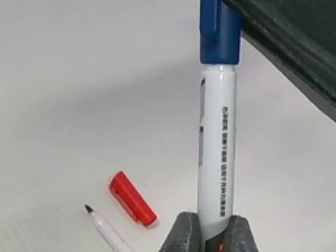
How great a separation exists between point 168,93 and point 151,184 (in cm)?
9.2

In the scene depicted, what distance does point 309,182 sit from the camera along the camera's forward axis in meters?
0.433

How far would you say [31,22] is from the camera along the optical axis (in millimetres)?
423

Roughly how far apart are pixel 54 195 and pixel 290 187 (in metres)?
0.194

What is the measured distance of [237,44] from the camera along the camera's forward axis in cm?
13.7

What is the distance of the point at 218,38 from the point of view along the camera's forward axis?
0.136m

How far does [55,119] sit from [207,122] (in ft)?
0.839

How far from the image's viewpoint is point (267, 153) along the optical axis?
0.434 meters

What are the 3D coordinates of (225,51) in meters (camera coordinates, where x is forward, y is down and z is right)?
(0.136, -0.020, 0.015)

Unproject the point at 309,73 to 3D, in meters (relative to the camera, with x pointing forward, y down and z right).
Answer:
(0.141, -0.015, 0.040)

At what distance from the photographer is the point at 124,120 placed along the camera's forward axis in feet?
1.311

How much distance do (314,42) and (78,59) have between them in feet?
1.003

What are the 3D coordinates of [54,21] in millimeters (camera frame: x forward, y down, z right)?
(433, -83, -89)

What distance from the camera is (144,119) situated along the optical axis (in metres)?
0.407

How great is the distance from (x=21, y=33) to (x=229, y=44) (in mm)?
308

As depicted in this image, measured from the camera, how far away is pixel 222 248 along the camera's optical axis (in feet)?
0.380

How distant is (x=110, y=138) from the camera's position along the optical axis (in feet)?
1.262
